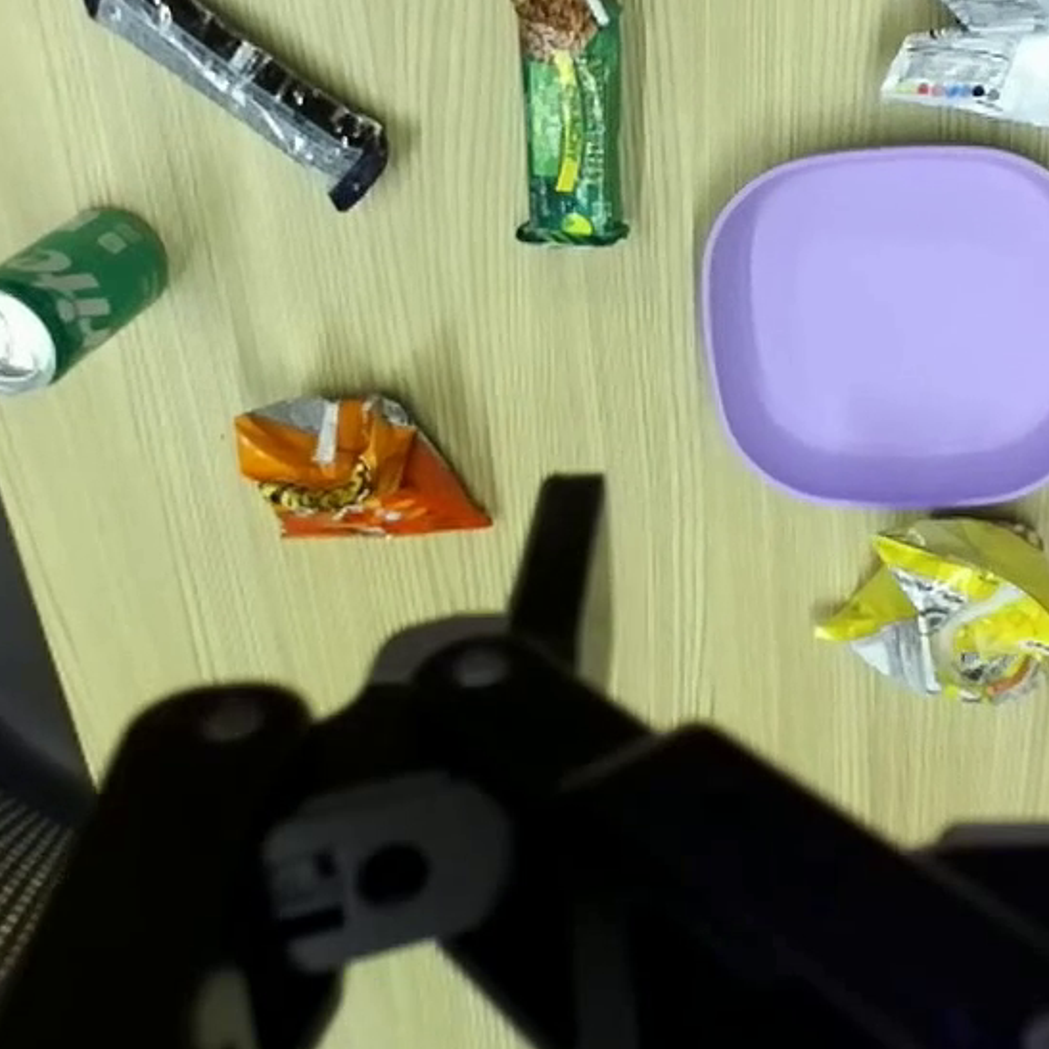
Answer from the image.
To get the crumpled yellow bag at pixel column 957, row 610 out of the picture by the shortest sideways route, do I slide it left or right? right
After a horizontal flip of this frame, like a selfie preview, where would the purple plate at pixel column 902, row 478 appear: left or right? left
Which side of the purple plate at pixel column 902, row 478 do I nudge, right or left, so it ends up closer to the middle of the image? right
